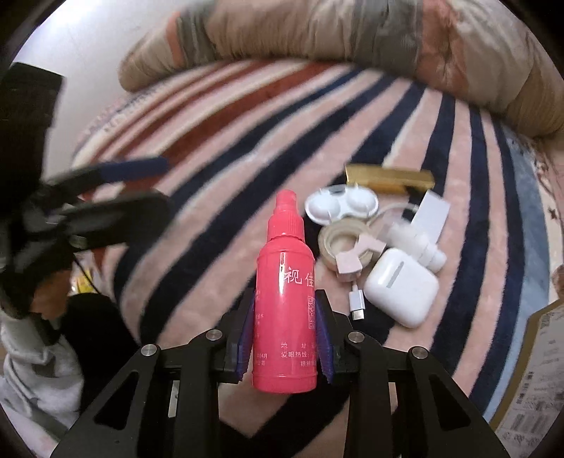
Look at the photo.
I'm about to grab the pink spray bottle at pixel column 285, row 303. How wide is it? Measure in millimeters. 28 millimeters.
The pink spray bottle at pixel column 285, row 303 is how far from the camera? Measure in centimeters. 9.2 centimeters.
